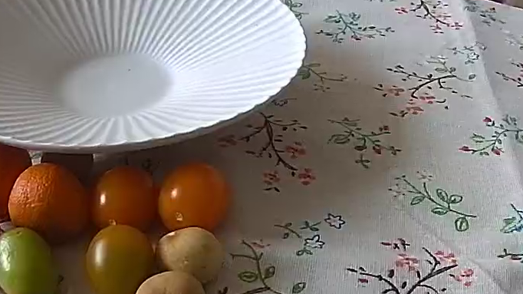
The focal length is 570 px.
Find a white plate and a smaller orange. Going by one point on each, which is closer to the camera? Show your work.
White plate: pixel (110, 56), depth ≈ 33.6 cm
Smaller orange: pixel (50, 201), depth ≈ 22.9 cm
Comparison: 22.9 < 33.6
Closer: smaller orange
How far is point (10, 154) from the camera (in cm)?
24.1
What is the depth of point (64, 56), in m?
0.327
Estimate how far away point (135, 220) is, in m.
0.240
